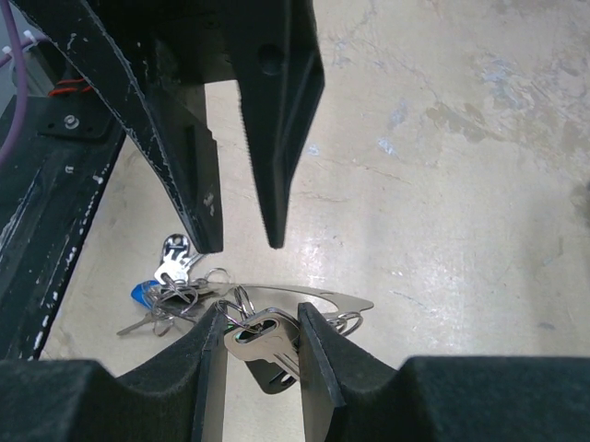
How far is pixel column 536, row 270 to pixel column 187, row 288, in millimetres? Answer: It's about 270 mm.
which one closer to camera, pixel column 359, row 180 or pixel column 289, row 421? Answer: Pretty sure it's pixel column 289, row 421.
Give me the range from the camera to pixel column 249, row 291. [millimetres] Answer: About 310 mm from the camera.
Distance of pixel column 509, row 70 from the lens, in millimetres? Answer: The camera is 421 mm from pixel column 509, row 70.
